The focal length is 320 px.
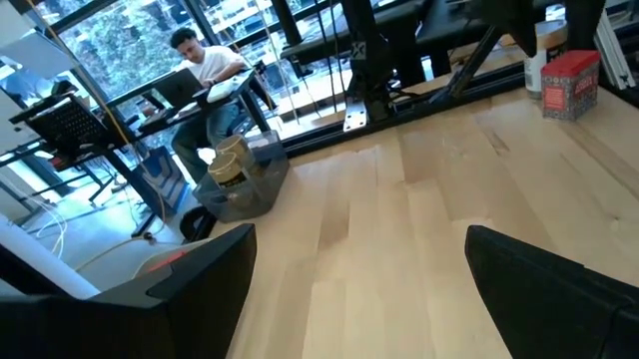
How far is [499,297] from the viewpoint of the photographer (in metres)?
0.087

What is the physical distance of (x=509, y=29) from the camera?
41.1cm

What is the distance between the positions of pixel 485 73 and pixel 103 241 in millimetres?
3319

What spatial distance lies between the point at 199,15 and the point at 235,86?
5.807 ft

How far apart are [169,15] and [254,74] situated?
5.638 ft

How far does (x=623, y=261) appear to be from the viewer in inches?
11.78

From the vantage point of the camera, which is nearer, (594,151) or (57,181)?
(594,151)

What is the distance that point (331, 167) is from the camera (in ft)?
2.109

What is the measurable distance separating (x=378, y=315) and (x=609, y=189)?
0.297 metres

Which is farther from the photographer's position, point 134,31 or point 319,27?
point 134,31

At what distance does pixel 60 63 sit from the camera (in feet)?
9.766

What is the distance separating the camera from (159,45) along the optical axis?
3.362 meters

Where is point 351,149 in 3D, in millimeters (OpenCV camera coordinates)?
(61, -70, 671)

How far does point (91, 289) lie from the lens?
55.66 inches

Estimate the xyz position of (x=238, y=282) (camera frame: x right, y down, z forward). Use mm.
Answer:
(-24, 28, 90)

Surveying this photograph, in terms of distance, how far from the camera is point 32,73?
3.130 m

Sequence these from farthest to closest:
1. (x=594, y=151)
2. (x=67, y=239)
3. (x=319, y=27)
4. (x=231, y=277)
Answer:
(x=67, y=239), (x=319, y=27), (x=594, y=151), (x=231, y=277)

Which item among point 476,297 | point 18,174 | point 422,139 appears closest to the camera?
point 476,297

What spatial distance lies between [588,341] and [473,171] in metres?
0.452

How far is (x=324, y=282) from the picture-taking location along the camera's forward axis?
42.0 centimetres

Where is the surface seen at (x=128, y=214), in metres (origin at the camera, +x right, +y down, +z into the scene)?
(-1.924, 0.316, 3.177)

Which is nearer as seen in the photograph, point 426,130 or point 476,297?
point 476,297

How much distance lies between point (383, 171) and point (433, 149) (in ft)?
0.307
